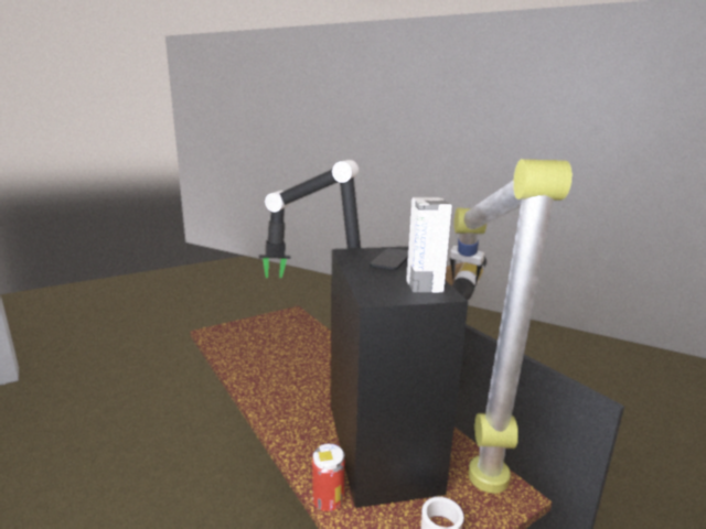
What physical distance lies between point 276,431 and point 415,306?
2.248 ft

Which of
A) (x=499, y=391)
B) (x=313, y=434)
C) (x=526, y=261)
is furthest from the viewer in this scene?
(x=313, y=434)

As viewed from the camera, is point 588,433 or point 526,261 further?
point 588,433

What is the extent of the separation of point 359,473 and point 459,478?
0.308 metres

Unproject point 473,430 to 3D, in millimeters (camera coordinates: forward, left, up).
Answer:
(1685, -444, -610)

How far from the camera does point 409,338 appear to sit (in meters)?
0.991

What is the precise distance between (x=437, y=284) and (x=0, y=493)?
241.9 centimetres

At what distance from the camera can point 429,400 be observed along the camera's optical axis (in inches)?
41.56

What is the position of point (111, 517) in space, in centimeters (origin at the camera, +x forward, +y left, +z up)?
(206.0, 108.4, -113.8)

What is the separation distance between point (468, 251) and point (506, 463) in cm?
75.0

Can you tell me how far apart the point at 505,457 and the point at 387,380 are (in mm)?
823

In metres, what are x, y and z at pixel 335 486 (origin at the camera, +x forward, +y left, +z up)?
(1.086, 0.041, -0.527)

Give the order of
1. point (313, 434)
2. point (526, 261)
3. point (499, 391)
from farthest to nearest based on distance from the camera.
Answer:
point (313, 434) > point (499, 391) > point (526, 261)

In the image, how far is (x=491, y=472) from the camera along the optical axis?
1176 mm

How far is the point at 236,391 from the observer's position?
156.3 centimetres

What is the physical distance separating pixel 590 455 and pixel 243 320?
143.9 cm

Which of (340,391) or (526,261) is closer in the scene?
(526,261)

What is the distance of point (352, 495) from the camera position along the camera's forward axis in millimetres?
1144

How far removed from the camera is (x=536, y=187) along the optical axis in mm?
885

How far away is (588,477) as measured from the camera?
1317mm

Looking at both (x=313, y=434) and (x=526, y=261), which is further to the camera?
(x=313, y=434)

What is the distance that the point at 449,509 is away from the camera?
1089 millimetres

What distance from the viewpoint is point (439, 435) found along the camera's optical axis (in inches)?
43.14
